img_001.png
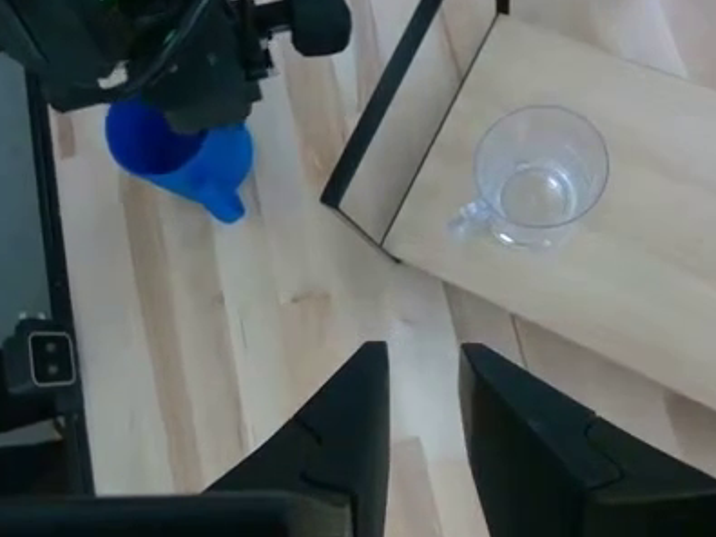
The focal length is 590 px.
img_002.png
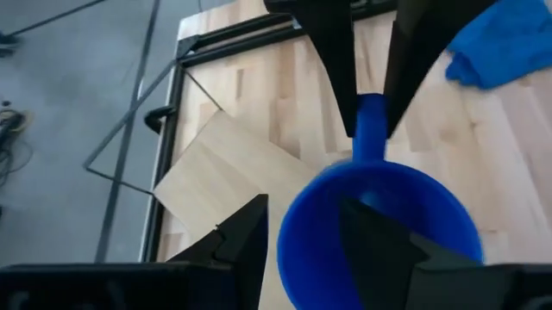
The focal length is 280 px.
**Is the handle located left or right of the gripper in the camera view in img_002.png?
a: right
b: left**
a

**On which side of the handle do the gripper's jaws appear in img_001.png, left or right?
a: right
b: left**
b

